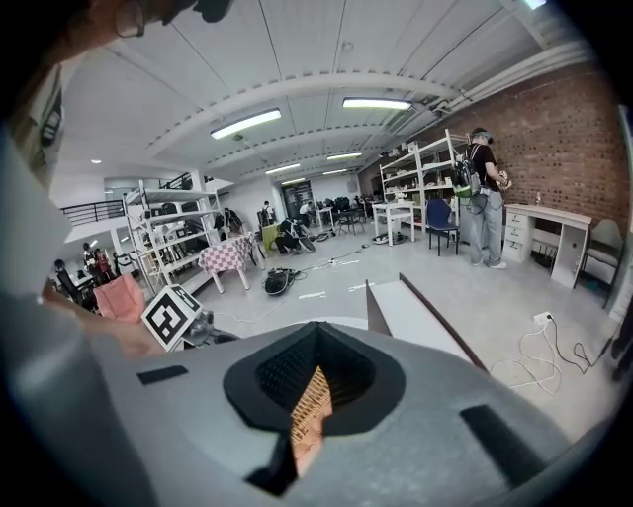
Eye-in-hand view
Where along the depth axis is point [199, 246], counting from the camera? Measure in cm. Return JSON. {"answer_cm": 404.4}
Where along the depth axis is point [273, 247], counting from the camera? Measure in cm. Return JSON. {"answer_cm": 440.6}
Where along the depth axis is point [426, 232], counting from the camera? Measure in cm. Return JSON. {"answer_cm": 305.8}
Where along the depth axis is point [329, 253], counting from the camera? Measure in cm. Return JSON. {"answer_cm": 306.2}
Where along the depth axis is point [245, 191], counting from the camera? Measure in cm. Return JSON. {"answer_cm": 521.6}
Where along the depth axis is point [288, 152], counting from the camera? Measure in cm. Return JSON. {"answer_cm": 417.0}
